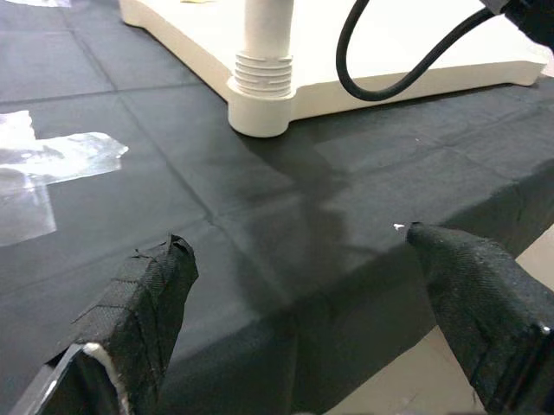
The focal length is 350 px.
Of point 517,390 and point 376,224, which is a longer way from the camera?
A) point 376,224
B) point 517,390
A
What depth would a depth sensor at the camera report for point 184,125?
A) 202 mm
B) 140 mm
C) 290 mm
C
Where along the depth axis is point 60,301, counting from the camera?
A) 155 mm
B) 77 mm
A
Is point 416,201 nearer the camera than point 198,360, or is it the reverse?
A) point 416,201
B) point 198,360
B
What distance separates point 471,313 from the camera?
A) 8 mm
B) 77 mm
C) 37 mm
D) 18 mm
B
